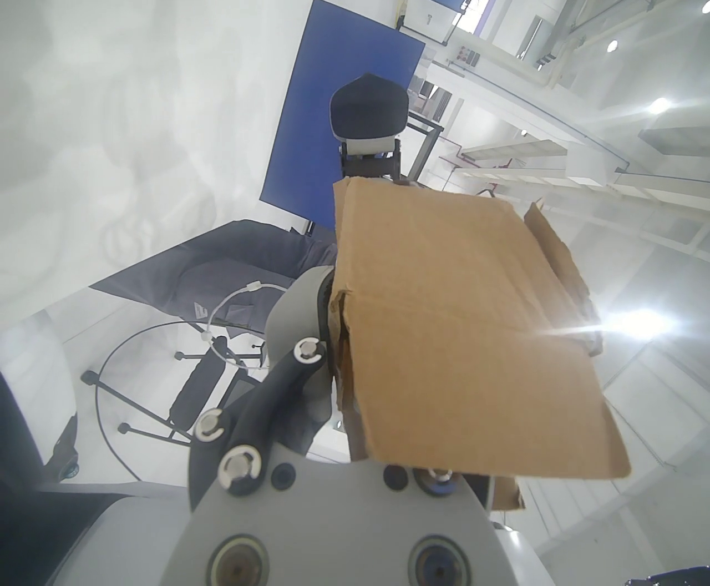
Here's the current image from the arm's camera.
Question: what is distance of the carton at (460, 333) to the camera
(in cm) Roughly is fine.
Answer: The camera is 8 cm from the carton at (460, 333).

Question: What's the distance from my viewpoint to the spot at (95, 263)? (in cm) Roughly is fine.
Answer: Looks like 21 cm.

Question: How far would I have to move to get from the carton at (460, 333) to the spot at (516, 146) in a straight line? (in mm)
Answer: Around 7468 mm.

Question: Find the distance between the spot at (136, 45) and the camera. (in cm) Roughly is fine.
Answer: Maybe 17 cm.

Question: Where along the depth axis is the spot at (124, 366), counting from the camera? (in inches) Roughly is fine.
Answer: It's 53 in away.

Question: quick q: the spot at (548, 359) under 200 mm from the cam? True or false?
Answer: true

